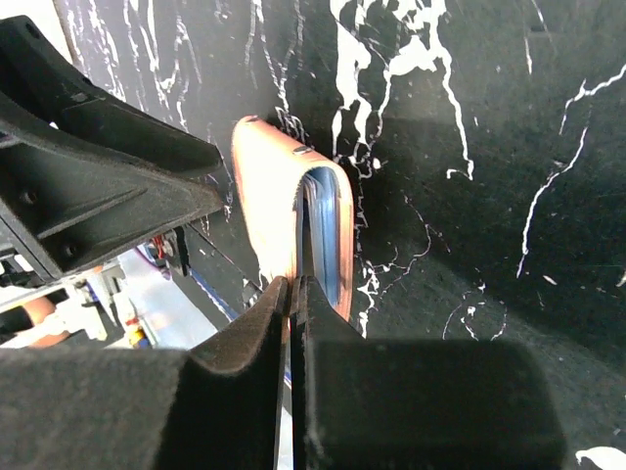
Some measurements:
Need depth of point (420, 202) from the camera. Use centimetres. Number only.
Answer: 15.7
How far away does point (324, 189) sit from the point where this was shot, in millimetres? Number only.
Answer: 151
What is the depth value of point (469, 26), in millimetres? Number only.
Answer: 118
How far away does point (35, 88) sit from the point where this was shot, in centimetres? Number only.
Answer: 20.0
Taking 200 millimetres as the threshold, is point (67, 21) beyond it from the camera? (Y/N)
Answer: Y
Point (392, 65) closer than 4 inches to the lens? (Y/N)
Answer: N
